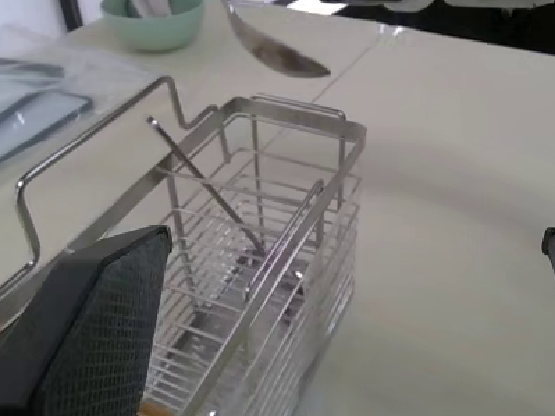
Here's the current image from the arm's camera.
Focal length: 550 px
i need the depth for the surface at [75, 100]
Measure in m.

Its depth is about 0.611m.

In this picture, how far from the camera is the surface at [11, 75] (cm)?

The surface at [11, 75] sits about 64.7cm away.

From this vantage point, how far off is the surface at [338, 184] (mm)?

Looks like 223mm.

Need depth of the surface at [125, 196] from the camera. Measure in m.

I'd estimate 0.235m.

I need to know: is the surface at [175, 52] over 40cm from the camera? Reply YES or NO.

YES.

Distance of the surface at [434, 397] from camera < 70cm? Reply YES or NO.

YES.

